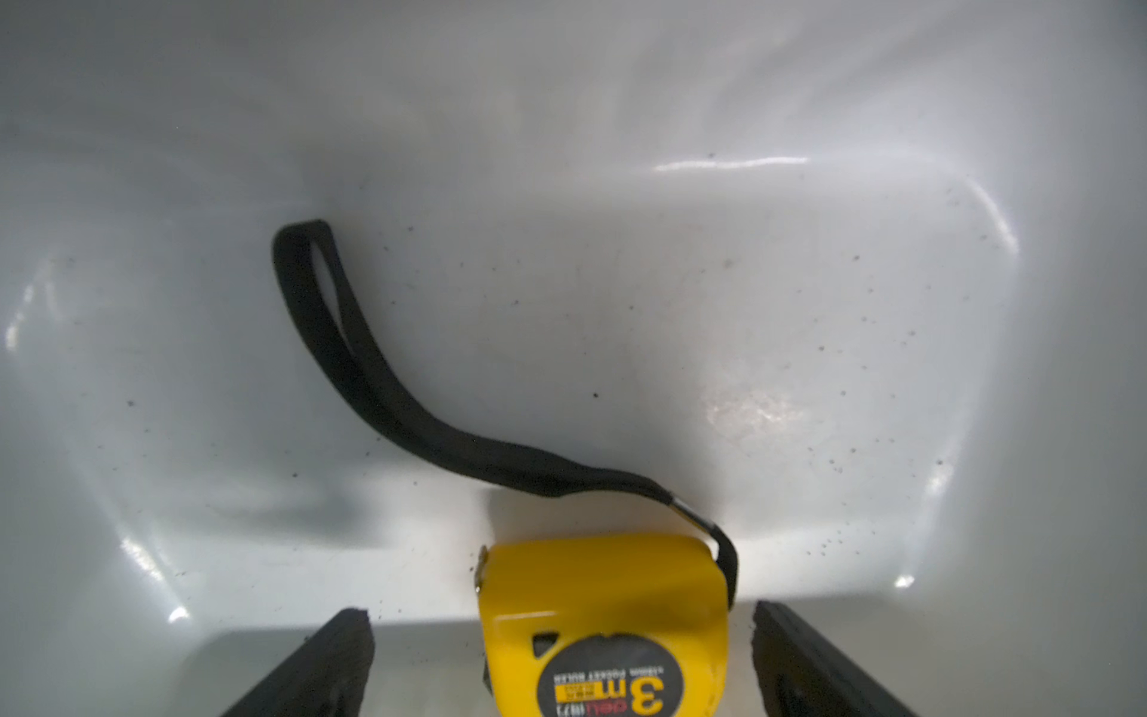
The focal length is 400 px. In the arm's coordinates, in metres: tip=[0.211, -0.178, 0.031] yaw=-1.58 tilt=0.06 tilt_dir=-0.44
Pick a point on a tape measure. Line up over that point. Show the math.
Tape measure: at (603, 613)
Where the gripper would land: (560, 611)
Offset right in the picture ~ 0.009 m
Offset up in the picture ~ 0.004 m
Picture right, in the arm's axes = (cos(yaw), sin(yaw)) = (cos(-1.58), sin(-1.58)) = (-0.009, -1.000)
Picture up, in the arm's axes = (-sin(yaw), cos(yaw)) = (1.000, -0.009)
Move = offset right * picture right + offset up * picture up = 0.009 * (-0.009, -1.000) + 0.004 * (1.000, -0.009) = (0.004, -0.009) m
New position = tip + move = (0.211, -0.178) + (0.004, -0.009) = (0.215, -0.187) m
Length of the move = sqrt(0.004**2 + (-0.009)**2) = 0.010 m
Already lined up (within 0.02 m)? 0.010 < 0.02, so yes
